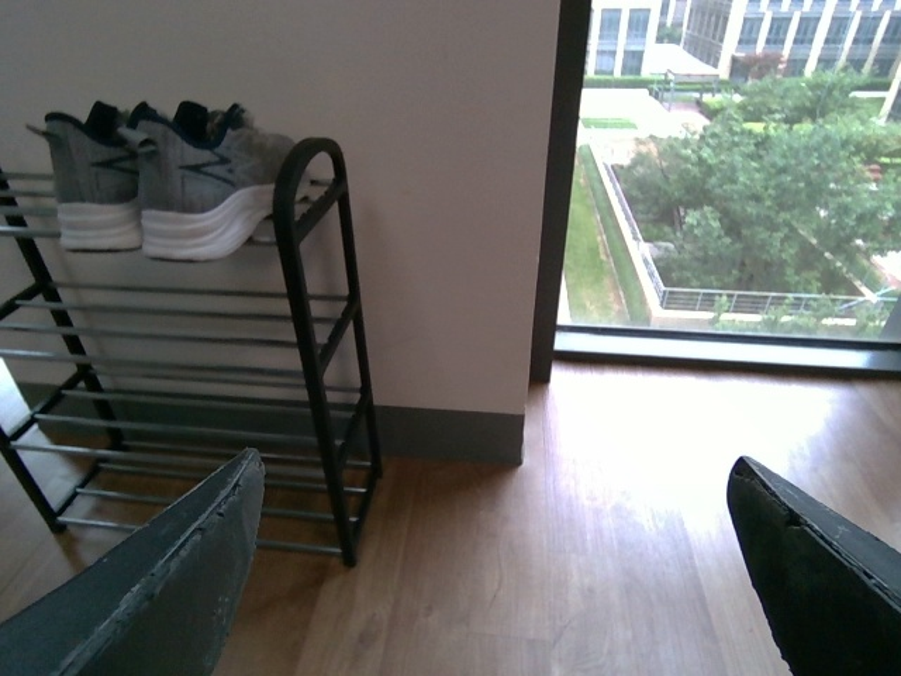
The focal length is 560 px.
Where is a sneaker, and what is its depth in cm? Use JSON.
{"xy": [95, 165], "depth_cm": 50.9}
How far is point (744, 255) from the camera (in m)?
1.163
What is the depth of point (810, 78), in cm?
95.9
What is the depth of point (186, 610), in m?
0.075
